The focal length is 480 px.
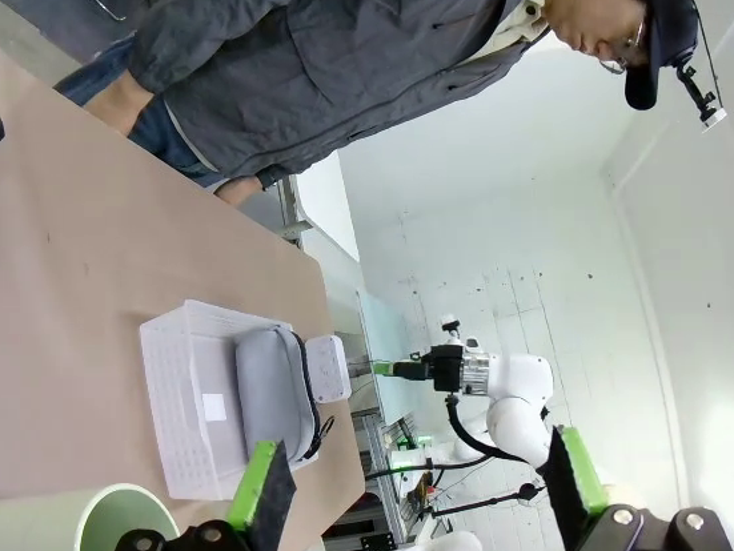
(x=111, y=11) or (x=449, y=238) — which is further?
(x=449, y=238)

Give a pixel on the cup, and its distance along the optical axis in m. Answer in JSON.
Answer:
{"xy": [49, 549], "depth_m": 0.164}

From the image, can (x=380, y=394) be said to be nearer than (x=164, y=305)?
No

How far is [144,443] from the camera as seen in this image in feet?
1.456

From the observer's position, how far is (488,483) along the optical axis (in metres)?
3.309

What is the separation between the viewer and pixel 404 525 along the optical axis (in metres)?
1.946

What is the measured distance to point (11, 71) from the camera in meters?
0.355

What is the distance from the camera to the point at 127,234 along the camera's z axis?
511 millimetres

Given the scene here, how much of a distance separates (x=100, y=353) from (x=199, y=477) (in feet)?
0.520

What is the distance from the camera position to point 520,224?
3.657 meters

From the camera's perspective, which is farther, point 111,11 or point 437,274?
point 437,274

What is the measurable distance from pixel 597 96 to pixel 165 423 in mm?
2939

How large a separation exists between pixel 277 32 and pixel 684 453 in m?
3.786

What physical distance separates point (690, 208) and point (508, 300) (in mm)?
1581

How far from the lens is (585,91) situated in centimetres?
253.8

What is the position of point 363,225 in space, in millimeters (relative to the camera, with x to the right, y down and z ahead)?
(-34, -409, 3941)

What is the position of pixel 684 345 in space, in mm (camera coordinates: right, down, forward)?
(2149, 453, 2762)

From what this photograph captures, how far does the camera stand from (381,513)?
2.188m
